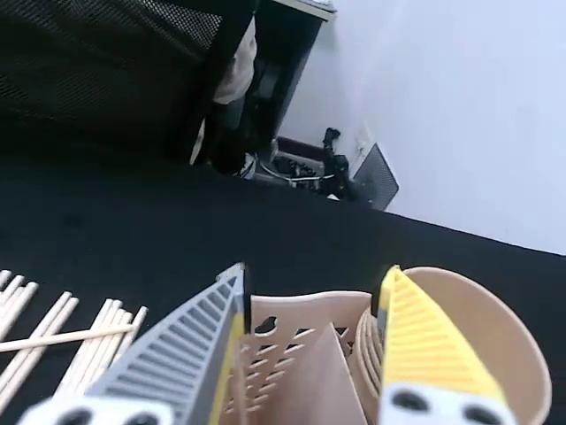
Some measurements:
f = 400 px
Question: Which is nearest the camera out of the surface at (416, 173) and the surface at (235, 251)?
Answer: The surface at (235, 251)

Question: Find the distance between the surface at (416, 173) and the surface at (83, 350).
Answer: ~49 inches

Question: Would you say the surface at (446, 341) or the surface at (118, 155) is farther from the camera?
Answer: The surface at (118, 155)

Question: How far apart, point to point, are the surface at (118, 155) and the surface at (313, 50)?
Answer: ~60 inches

